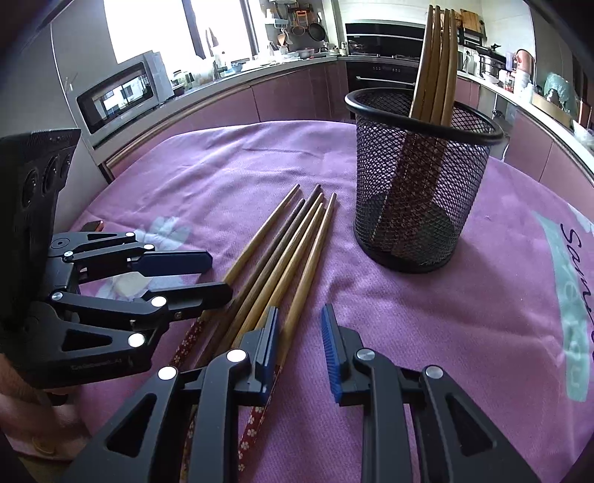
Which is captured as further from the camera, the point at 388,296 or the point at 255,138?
the point at 255,138

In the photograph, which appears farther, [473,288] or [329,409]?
[473,288]

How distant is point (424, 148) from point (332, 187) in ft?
0.42

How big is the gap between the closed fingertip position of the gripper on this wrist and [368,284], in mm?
46

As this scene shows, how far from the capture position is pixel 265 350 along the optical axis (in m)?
0.08

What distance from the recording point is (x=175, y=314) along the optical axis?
105mm

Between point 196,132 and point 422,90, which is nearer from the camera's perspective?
point 422,90

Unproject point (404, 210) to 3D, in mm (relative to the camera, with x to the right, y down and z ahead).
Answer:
(54, -24, 107)

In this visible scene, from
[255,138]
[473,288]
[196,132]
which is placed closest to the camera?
[473,288]

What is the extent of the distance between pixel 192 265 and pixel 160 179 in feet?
0.73

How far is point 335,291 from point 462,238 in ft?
0.36

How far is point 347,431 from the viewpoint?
8.4 cm

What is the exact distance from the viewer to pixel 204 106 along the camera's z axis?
624 millimetres

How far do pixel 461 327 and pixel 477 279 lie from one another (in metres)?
0.04

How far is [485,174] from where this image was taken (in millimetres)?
182

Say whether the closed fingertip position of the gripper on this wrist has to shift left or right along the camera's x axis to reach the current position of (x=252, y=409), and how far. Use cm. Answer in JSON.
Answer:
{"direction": "left", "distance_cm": 2.4}

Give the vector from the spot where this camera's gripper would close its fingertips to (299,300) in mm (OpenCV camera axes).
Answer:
(-1, -12, 1)

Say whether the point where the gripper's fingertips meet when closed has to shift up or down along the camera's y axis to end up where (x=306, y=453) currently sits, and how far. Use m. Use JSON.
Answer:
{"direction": "down", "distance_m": 0.058}

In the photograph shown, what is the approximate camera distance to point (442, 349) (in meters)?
0.10

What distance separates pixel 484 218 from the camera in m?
0.15

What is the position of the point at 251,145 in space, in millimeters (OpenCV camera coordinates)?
(-66, -155, 285)

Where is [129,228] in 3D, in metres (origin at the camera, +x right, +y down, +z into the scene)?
(-0.206, -0.035, 0.220)

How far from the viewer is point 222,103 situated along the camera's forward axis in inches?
27.22

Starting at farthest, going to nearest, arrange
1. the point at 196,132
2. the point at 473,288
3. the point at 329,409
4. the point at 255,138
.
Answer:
1. the point at 196,132
2. the point at 255,138
3. the point at 473,288
4. the point at 329,409

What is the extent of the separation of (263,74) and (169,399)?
47.19 inches

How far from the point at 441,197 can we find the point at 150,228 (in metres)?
0.26

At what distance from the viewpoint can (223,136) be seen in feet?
1.06
